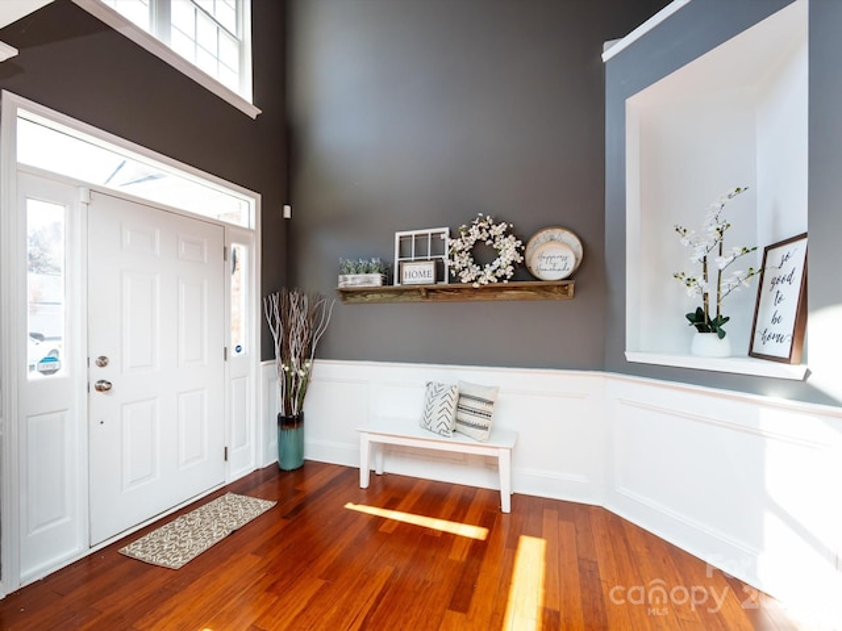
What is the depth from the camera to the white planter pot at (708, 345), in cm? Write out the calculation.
Edge pixels: (691, 344), (730, 346)
Actual size parallel to the image plane ≈ 23.1 cm
Size in pixels = √((730 − 691)² + (346 − 344)²) = 39 px
Focal length ≈ 370 px
Distance from the camera = focal length × actual size / size in pixels = 370 × 23.1 / 39 = 219.2 cm
